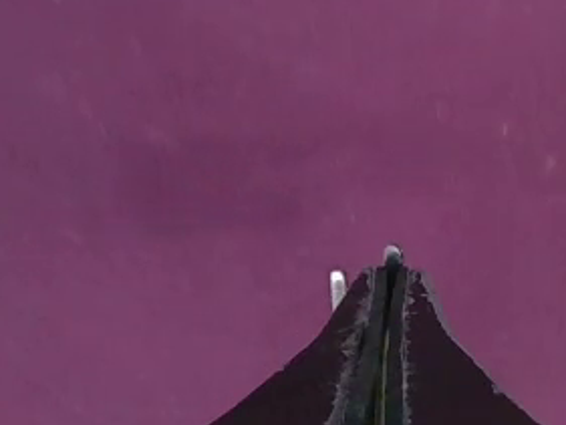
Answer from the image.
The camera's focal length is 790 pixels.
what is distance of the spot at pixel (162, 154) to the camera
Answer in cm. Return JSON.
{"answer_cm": 20.1}
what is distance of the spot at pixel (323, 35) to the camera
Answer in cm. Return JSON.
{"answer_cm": 18.4}
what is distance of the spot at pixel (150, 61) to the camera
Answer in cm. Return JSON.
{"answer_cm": 19.2}
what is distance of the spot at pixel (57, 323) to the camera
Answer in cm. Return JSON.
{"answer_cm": 22.5}
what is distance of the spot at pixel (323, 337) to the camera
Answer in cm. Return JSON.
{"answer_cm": 10.9}
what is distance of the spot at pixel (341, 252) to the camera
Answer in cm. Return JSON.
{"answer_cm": 20.7}
